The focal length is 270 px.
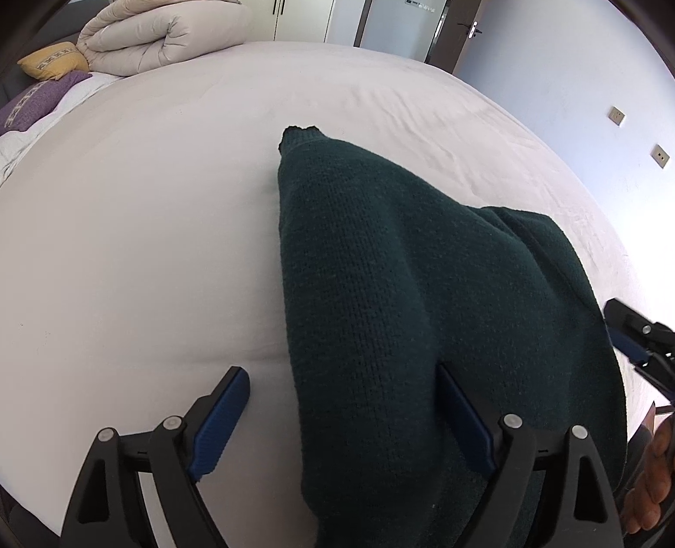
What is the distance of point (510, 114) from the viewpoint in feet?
2.09

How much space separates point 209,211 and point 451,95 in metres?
0.73

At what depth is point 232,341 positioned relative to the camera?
131 mm

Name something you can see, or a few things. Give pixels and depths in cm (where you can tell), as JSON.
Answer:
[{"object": "white bed", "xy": [143, 233], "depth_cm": 16.2}, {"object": "dark green knitted sweater", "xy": [404, 298]}, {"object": "rolled beige duvet", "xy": [165, 33]}]

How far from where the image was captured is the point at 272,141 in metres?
0.25

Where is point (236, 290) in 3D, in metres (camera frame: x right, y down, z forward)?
(-0.060, 0.009, 0.149)

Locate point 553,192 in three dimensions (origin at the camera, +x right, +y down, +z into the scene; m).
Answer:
(0.366, -0.148, 0.328)

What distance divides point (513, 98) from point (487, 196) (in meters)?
1.78

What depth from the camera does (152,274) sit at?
144mm

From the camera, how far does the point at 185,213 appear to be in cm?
17.8

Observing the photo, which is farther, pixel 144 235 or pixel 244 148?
pixel 244 148

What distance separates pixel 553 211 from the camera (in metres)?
0.29

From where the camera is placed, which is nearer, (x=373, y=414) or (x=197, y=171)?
(x=373, y=414)

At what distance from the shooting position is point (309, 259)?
0.11m

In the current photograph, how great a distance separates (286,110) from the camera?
0.31 m

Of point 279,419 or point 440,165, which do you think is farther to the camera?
point 440,165

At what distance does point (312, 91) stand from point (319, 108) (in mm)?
89

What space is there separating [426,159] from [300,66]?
0.48 metres
